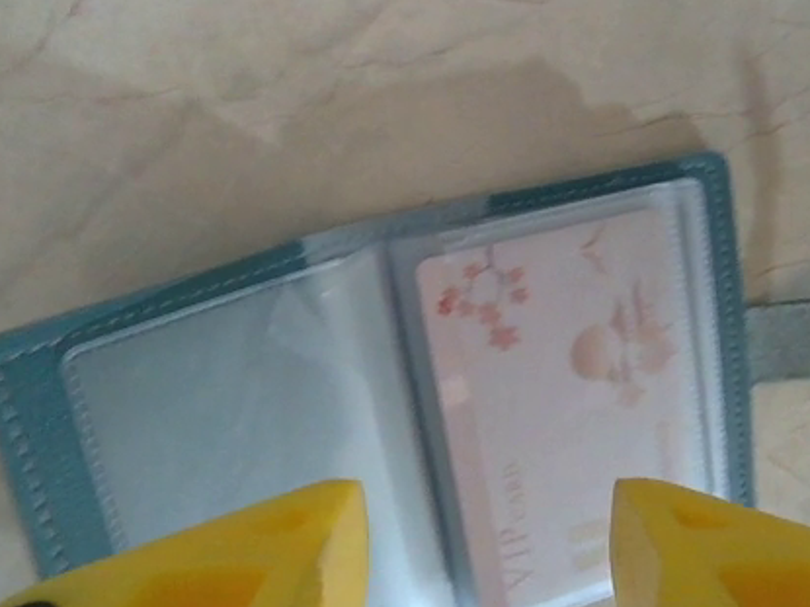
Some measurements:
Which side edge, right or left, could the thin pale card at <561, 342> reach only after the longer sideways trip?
Left

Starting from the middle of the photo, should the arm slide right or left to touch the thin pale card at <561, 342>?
Right

